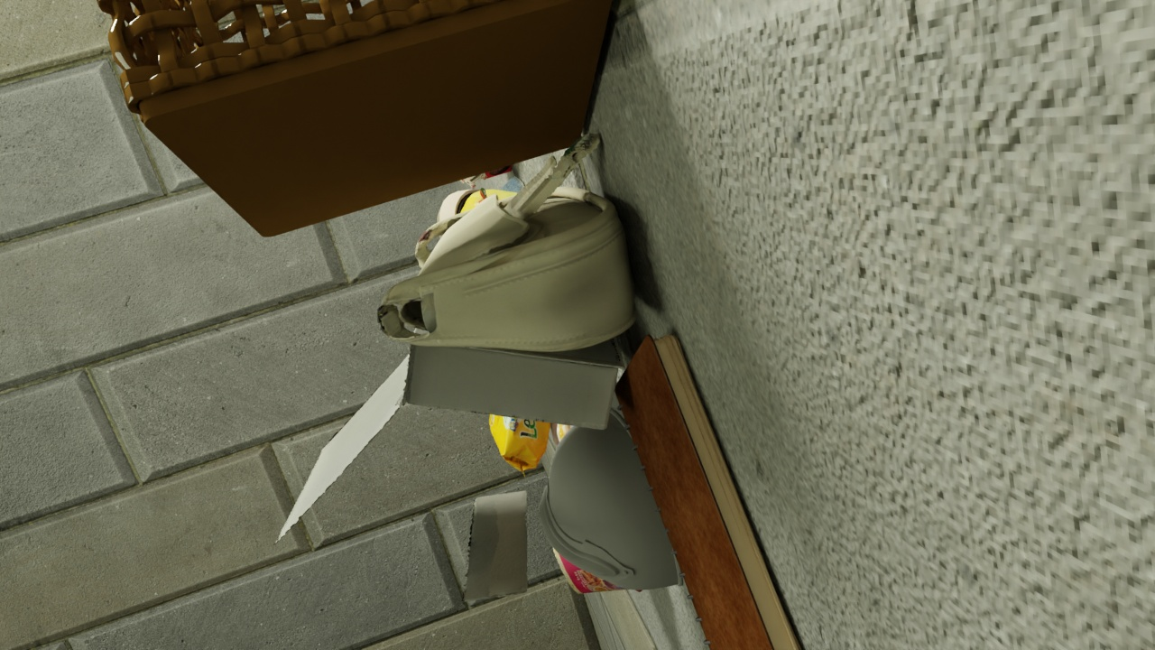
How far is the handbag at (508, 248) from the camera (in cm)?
63.8
